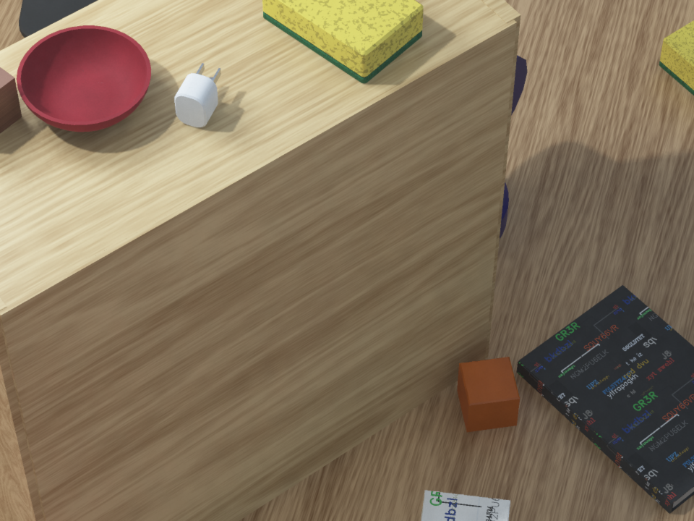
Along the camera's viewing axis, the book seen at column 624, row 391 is 1.84m out.
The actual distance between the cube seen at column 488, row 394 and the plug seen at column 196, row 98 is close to 0.48m.
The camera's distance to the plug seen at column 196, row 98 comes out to 1.45m.
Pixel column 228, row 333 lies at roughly 1.57m from the camera.
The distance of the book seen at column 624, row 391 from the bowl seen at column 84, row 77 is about 0.61m.
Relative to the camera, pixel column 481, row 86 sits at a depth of 1.56m.
